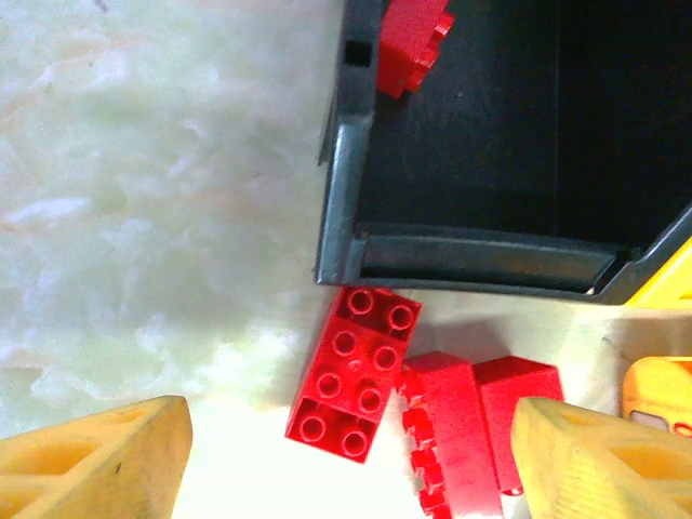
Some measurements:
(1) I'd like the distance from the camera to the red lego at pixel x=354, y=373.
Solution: 15.5 cm.
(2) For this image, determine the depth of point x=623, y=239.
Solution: 14.8 cm.
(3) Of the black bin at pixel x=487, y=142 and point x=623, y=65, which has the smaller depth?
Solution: Point x=623, y=65.
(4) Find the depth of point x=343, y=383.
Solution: 15.5 cm.
